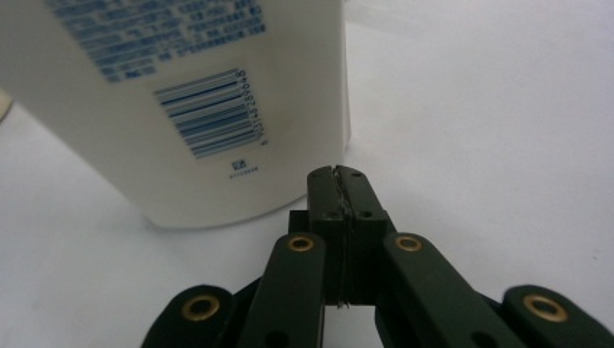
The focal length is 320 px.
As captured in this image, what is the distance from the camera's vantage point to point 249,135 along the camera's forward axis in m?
0.10

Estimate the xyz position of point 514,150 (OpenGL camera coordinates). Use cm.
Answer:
(9.7, 1.1, -14.5)

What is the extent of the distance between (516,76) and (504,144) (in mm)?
48

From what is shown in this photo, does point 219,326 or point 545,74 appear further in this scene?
point 545,74

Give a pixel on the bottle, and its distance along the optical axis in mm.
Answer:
(203, 94), 81 mm

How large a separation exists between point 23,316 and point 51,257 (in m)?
0.02

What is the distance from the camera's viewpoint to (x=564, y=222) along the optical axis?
0.13 metres

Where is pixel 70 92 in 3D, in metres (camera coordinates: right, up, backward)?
(-0.055, 0.019, -0.072)

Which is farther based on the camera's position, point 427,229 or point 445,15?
point 445,15

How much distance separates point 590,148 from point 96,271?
225 millimetres

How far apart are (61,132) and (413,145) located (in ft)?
0.44

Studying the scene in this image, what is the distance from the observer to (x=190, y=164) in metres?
0.10

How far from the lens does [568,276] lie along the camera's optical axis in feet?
0.38

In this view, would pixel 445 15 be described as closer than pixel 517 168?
No

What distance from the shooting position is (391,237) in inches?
2.91

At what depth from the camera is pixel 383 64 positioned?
18.0 cm

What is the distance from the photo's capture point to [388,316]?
71 millimetres

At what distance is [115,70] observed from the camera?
0.07 metres
